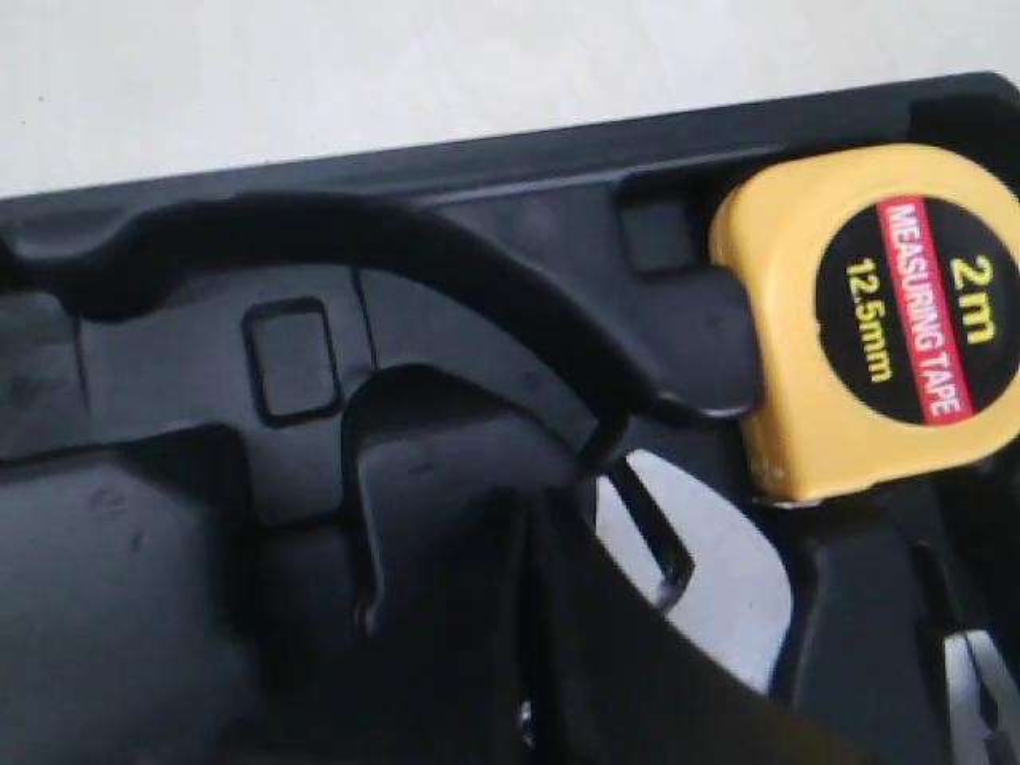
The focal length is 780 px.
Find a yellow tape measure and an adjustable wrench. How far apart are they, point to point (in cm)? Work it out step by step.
Yellow tape measure: pixel (877, 319), depth ≈ 12.5 cm
Adjustable wrench: pixel (717, 582), depth ≈ 11.4 cm
Offset across the image ≈ 4.7 cm
Depth offset = 12.5 − 11.4 = 1.1 cm
Distance = √(offset across the image² + depth offset²) = √(4.7² + 1.1²) = 4.8 cm
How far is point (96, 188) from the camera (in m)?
0.11
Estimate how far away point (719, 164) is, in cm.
12.7
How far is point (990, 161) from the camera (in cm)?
14.4
